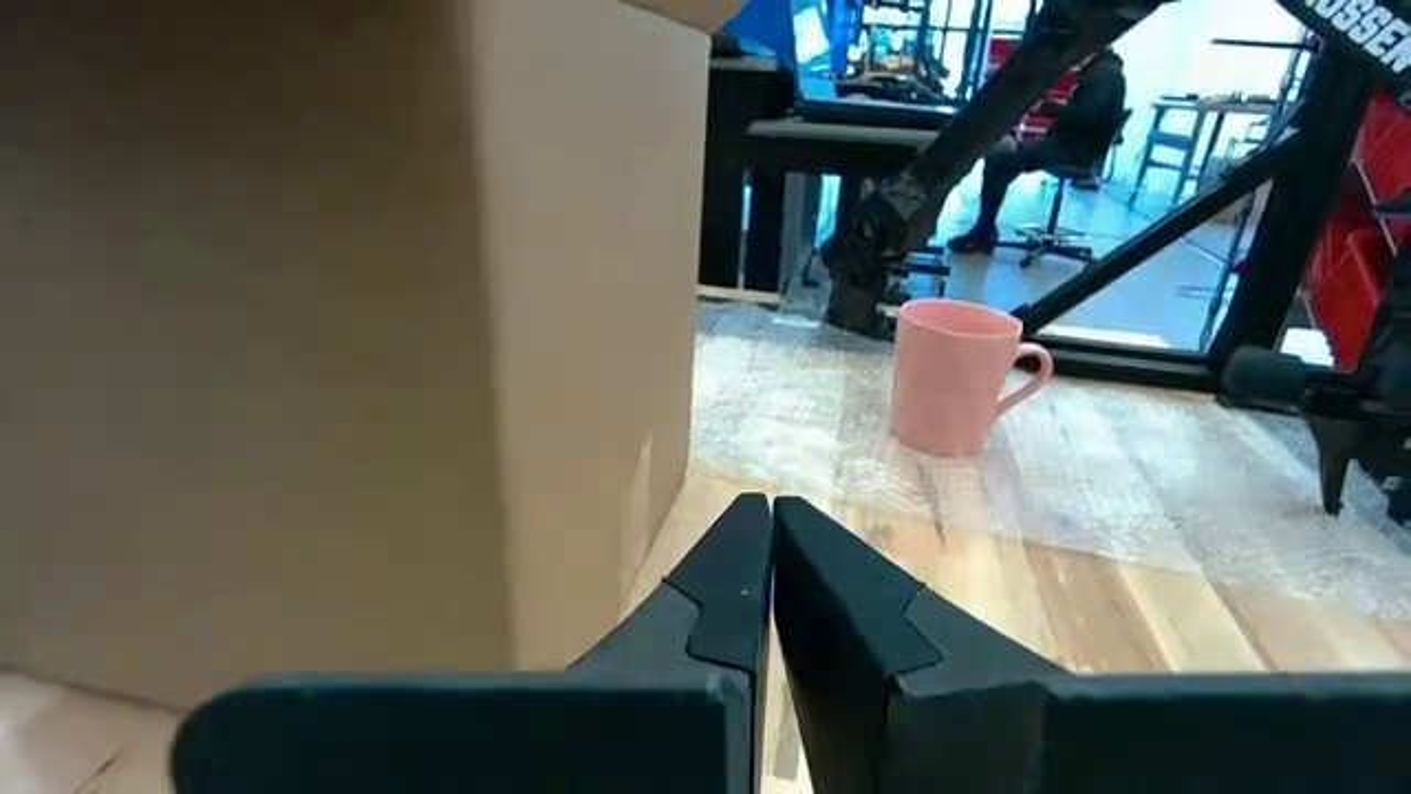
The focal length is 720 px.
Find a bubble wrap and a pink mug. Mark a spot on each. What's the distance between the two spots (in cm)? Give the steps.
Bubble wrap: pixel (1125, 473), depth ~ 51.2 cm
Pink mug: pixel (957, 338), depth ~ 48.5 cm
Offset across the image ~ 16.1 cm
Depth offset = 51.2 - 48.5 = 2.7 cm
Distance = sqrt(offset across the image**2 + depth offset**2) = sqrt(16.1**2 + 2.7**2) = 16.3 cm
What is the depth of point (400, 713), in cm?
3.5
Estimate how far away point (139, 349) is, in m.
0.201
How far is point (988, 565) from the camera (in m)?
0.398
